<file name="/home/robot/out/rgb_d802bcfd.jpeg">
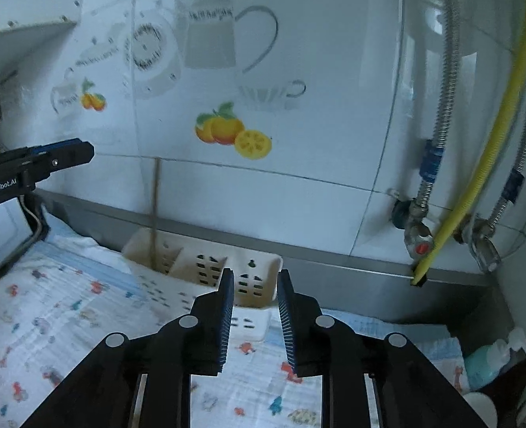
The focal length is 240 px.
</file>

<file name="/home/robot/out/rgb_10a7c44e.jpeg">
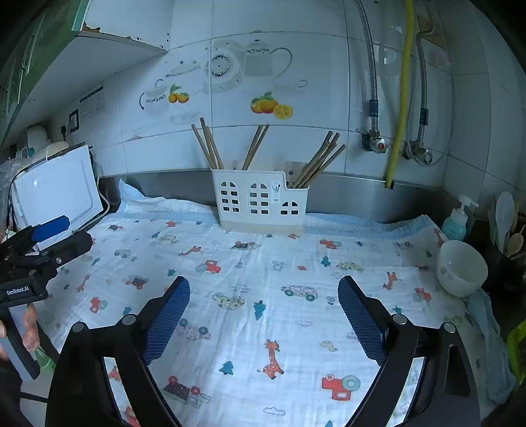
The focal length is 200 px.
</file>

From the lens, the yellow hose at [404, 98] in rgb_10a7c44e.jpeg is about 30 centimetres away.
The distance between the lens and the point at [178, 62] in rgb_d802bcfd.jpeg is 24 centimetres.
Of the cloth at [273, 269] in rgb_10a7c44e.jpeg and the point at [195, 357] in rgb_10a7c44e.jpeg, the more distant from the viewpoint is the cloth at [273, 269] in rgb_10a7c44e.jpeg.
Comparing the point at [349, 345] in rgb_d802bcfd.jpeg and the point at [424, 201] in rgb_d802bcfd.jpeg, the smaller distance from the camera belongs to the point at [349, 345] in rgb_d802bcfd.jpeg.
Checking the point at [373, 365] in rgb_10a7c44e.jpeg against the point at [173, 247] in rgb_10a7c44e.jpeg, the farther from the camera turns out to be the point at [173, 247] in rgb_10a7c44e.jpeg.
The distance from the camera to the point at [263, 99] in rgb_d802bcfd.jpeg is 25 centimetres.
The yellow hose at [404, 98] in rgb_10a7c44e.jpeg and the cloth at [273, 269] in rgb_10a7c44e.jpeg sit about 46 centimetres from each other.
